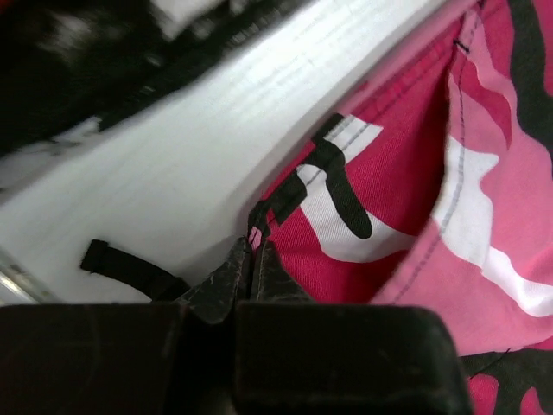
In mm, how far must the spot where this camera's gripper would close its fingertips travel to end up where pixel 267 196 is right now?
24

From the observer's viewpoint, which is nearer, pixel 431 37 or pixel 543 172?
pixel 431 37

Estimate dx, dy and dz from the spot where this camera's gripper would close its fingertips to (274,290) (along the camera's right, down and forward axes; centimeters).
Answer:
(0.7, 0.4, -6.1)

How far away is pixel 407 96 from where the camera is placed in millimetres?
146

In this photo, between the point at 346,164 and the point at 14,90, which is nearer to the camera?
the point at 14,90

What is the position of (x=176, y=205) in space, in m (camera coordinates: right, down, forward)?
(-0.041, -0.002, 0.151)

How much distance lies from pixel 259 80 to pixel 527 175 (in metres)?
0.136

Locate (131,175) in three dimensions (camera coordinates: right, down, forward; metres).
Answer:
(-0.059, -0.015, 0.144)

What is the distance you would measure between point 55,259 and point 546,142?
0.778 ft

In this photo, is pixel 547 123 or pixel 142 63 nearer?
pixel 142 63

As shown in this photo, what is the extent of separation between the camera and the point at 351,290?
0.152 meters

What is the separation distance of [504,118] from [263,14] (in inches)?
4.64

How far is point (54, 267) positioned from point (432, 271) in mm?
163

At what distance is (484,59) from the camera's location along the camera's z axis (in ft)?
0.490

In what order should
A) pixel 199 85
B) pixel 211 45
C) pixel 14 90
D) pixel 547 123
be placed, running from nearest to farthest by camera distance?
1. pixel 14 90
2. pixel 211 45
3. pixel 199 85
4. pixel 547 123

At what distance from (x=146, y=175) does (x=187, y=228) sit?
2.9 cm

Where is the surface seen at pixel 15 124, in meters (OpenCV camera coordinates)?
(-0.077, -0.026, 0.101)

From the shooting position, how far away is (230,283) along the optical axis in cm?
9.4

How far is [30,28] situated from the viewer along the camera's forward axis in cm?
8.7

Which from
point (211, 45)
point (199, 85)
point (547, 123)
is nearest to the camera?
point (211, 45)

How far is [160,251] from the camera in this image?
154 mm

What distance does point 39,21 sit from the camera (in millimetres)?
87

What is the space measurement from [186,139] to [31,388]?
0.125 metres

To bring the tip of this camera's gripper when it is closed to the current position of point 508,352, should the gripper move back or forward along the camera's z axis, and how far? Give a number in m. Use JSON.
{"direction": "forward", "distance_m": 0.036}

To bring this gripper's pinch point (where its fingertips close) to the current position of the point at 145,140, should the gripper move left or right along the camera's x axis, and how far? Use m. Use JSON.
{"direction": "left", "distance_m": 0.047}

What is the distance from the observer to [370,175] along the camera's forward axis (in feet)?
0.488

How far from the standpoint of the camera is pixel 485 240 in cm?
14.7
